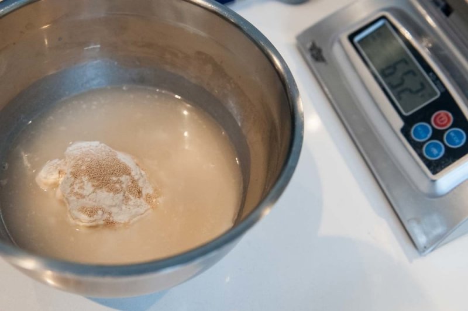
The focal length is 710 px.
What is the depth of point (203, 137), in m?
0.52
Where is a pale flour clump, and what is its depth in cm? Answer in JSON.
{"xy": [99, 185], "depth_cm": 46.1}
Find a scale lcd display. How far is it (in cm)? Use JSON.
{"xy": [395, 66], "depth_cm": 50.7}
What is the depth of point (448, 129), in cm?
48.3
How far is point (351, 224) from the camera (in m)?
0.48
